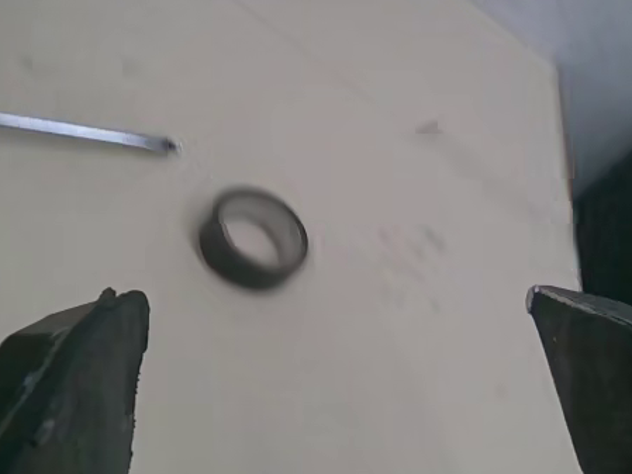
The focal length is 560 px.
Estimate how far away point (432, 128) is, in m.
0.443
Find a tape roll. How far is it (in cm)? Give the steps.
Pixel: (256, 207)
Edges: (215, 202), (289, 276)
Apparent size = √((289 − 215)² + (276 − 202)²) = 105 px
Physical size ≈ 4.7 cm
Depth = focal length × physical size ÷ apparent size = 560 × 4.7 ÷ 105 = 25.1 cm
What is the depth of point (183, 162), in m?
0.277
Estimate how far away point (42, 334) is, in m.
0.071
